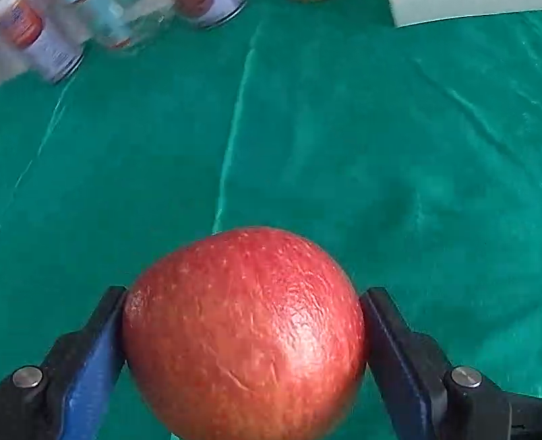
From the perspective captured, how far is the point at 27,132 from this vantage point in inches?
14.68

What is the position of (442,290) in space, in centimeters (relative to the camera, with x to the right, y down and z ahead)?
(7.2, 3.1, 16.4)

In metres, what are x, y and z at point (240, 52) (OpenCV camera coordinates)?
(-0.022, -0.125, 0.294)

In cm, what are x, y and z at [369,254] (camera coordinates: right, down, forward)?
(4.4, 1.6, 18.5)

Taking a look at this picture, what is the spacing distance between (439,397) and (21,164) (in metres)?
0.396

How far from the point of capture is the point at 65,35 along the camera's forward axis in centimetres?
39.6

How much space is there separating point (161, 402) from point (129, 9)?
1.177 feet

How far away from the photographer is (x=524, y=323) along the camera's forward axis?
143mm

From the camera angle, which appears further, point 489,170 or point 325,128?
point 325,128

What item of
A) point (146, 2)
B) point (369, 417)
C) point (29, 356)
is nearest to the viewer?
point (369, 417)

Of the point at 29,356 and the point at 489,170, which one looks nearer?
the point at 489,170

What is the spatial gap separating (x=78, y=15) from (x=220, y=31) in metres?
0.138

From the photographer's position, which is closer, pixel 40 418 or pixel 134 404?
pixel 40 418

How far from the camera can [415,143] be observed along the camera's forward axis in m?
0.202

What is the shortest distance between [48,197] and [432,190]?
27.8 cm

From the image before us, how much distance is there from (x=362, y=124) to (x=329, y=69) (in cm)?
5.4

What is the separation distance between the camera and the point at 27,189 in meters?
0.320

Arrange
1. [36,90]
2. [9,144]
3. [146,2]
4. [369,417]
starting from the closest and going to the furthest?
[369,417], [146,2], [9,144], [36,90]

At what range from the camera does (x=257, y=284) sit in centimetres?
7.9

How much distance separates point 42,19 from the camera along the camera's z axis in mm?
361

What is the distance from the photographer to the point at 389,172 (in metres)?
0.200

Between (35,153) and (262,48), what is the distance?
0.233 m

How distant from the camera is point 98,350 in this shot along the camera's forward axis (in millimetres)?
84
